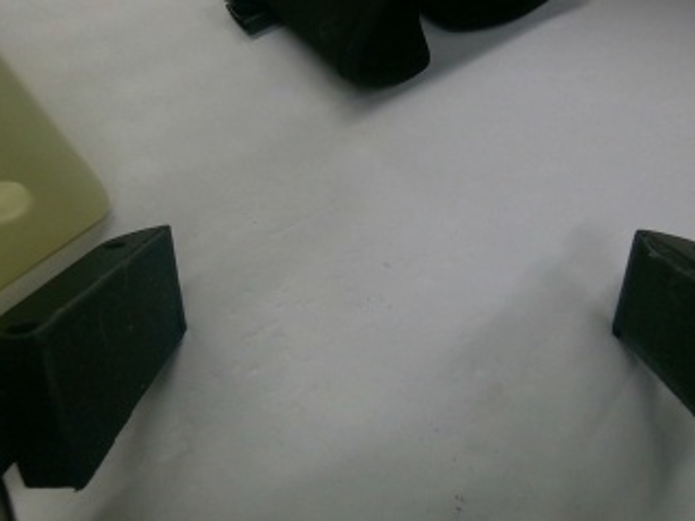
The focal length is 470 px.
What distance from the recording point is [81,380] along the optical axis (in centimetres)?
6.2

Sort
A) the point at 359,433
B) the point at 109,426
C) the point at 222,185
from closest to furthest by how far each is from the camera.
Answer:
the point at 109,426 → the point at 359,433 → the point at 222,185

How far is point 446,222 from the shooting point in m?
0.11

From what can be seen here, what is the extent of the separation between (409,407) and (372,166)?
57 millimetres

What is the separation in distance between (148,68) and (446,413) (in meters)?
0.12

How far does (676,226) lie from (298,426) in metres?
0.10

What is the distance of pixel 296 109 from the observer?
12.2 cm

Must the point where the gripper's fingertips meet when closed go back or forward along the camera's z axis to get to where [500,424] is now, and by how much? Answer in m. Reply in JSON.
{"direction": "back", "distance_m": 0.022}

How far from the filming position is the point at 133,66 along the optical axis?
0.13 meters

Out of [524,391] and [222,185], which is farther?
[222,185]

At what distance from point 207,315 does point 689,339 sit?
0.283 ft

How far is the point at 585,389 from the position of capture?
3.58 inches

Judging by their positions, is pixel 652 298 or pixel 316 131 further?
pixel 316 131

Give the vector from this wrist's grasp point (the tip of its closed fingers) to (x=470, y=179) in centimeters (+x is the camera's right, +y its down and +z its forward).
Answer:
(1.4, -2.2, 0.1)

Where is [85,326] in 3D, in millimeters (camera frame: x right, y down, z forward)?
(-34, 9, 63)

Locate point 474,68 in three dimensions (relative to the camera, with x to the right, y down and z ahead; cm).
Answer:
(3.5, -5.3, 12.7)

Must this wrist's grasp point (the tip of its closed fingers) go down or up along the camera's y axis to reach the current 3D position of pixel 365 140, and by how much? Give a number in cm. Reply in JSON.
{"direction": "up", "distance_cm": 3.2}

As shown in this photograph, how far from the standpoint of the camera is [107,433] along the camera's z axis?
0.07 m

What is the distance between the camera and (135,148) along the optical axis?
11.7 cm

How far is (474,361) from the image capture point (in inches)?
3.70

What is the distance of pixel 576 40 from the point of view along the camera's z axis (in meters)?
0.13

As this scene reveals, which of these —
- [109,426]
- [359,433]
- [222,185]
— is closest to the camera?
[109,426]

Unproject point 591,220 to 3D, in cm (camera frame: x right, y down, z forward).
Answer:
(5.7, -0.9, 10.7)

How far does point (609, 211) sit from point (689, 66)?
0.06 m

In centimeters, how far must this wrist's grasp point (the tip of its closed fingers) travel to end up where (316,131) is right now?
4.2

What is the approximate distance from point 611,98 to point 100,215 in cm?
13.2

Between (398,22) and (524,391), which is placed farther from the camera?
(398,22)
